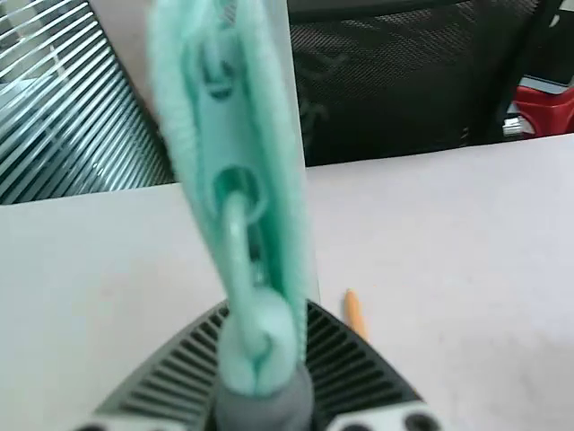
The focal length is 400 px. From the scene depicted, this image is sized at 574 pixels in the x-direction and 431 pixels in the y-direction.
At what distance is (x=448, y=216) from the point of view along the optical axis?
400 mm

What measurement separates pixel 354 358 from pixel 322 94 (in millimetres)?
533

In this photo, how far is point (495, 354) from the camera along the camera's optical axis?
290mm

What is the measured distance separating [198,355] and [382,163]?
420 millimetres

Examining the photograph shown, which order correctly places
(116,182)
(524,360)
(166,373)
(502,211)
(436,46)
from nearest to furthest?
(166,373) < (524,360) < (502,211) < (436,46) < (116,182)

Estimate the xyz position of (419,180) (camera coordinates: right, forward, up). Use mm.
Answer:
(146, 450, 41)

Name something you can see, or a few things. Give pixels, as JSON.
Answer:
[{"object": "pull ring", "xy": [239, 190]}, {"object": "black mesh chair", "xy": [404, 81]}]

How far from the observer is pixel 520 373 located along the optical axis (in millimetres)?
276

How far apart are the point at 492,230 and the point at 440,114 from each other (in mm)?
284

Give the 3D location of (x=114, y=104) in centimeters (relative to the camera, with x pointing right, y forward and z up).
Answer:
(-43.6, 102.0, 28.1)

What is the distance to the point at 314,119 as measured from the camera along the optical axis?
2.039 ft

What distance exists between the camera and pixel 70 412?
306 millimetres

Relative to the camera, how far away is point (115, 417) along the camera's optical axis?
0.253 feet

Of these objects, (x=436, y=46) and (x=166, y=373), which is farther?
(x=436, y=46)

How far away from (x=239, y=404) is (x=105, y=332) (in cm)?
32.3

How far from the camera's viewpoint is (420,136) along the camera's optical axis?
64.4 cm

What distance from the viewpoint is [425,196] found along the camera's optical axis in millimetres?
429

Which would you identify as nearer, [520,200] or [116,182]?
[520,200]
